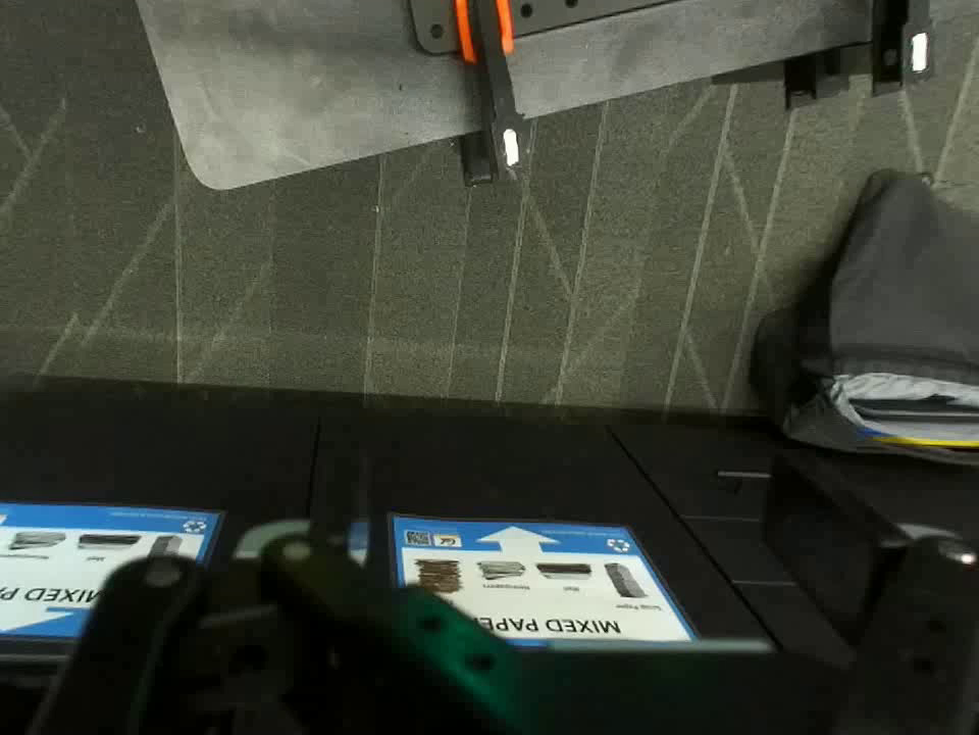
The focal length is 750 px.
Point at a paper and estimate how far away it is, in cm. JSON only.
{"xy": [553, 580], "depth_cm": 76.8}
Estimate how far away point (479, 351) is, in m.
1.27
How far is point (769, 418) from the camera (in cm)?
131.6
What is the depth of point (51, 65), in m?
1.08
